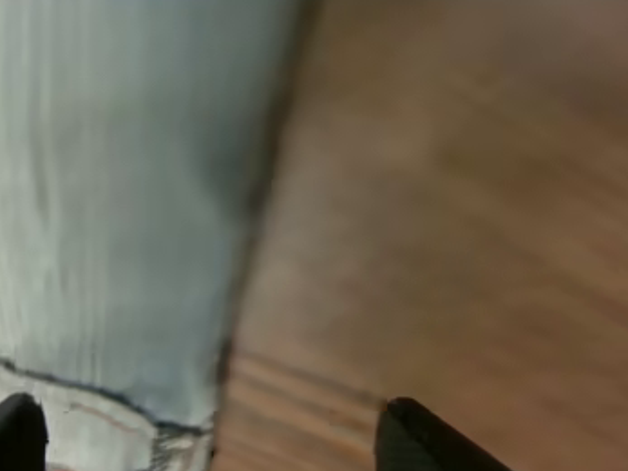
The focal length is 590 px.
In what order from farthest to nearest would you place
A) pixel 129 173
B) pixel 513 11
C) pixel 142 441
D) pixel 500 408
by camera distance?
pixel 142 441 → pixel 500 408 → pixel 129 173 → pixel 513 11

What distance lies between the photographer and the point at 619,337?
14.5cm

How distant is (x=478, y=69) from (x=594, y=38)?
0.019 meters

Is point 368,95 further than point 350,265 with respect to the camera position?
No

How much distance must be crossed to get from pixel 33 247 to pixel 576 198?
13.0 cm

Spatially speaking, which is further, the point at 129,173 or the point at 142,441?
the point at 142,441

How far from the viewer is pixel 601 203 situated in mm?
129

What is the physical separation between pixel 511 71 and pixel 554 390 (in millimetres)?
81

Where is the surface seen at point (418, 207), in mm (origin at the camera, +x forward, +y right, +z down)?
(132, 22, -6)

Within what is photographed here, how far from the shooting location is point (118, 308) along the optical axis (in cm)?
15.7

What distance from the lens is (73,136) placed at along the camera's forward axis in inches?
5.15

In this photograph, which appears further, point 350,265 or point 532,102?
point 350,265

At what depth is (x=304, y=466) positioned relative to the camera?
7.12 inches

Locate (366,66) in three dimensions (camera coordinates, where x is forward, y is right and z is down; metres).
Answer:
(0.117, 0.010, -0.033)

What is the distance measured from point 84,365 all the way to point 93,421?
0.081 ft

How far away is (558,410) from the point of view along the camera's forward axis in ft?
0.518

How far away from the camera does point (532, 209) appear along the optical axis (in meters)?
0.130

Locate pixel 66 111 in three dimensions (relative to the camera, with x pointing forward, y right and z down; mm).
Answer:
(127, -57, -29)

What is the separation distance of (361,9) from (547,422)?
112 millimetres

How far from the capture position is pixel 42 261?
0.151 meters

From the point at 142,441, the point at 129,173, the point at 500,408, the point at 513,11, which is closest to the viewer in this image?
the point at 513,11

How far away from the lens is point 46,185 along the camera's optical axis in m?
0.138
